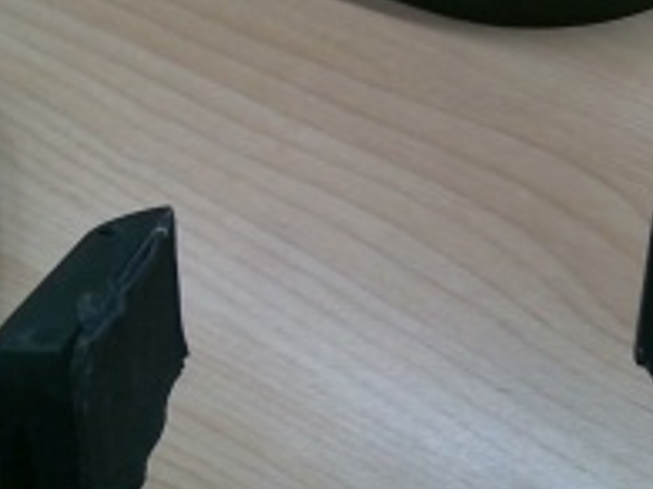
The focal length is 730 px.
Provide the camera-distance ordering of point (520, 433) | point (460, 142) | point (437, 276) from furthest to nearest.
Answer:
point (460, 142) > point (437, 276) > point (520, 433)

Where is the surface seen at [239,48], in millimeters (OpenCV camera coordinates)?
(-27, -61, 224)

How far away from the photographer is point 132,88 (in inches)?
8.61

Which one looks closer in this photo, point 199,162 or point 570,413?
point 570,413

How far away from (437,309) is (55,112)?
12.9 centimetres

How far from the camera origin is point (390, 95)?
0.207 metres

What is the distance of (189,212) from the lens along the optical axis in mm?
192

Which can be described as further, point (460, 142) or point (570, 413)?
point (460, 142)

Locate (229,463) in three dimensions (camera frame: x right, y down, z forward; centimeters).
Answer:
(-2.0, 4.6, 15.6)

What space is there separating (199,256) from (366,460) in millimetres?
66

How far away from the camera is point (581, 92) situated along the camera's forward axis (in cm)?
20.1

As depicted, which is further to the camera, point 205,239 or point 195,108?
point 195,108

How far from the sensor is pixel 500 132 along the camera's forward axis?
0.196 metres

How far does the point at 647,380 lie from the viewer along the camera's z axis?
0.156m

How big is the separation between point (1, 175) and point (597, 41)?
6.94 inches

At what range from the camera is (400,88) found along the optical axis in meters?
0.208

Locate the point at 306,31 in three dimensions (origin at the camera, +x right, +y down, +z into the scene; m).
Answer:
(-0.006, -0.067, 0.225)

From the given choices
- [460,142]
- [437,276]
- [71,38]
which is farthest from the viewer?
[71,38]

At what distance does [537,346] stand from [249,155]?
9.1cm

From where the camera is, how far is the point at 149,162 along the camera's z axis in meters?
0.203

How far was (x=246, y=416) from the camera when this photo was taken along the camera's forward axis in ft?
0.529

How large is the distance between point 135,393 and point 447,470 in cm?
8.8
